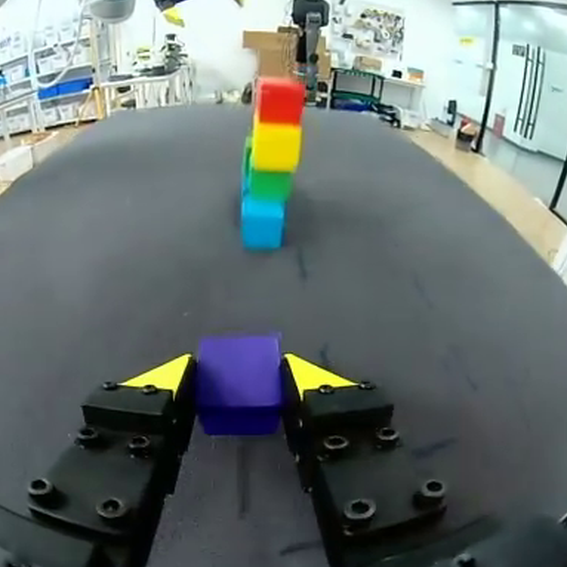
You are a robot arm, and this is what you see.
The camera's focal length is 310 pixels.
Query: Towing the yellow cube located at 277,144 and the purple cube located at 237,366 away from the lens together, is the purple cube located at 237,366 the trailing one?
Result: yes
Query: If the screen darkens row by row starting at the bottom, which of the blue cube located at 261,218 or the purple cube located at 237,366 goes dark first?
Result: the purple cube
